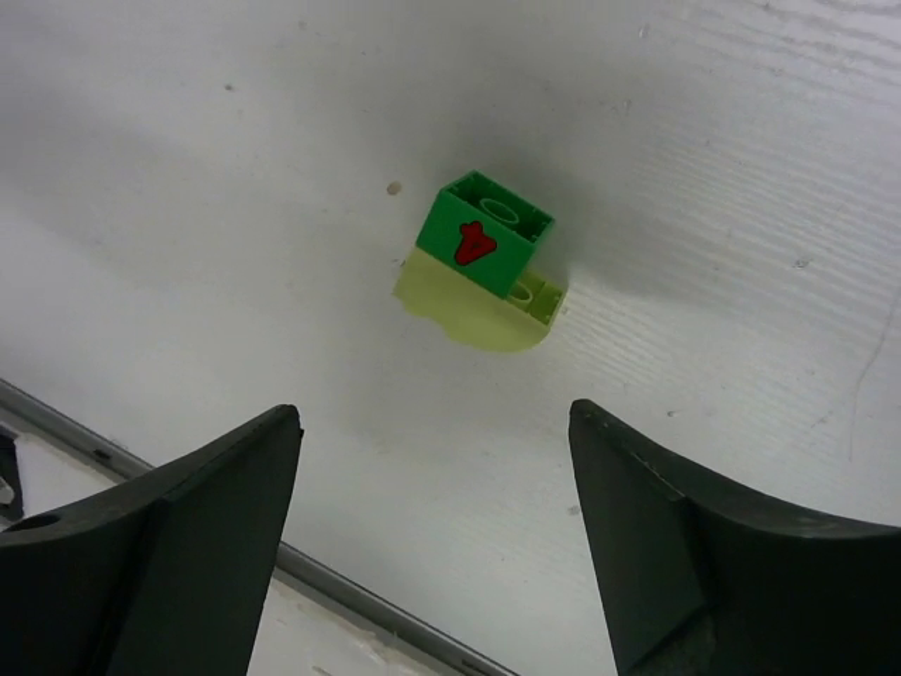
- fingertip approach offset of the green block at [483, 231]: 0.042 m.
- the green block at [483, 231] offset from gripper (L/R): 0.014 m right.
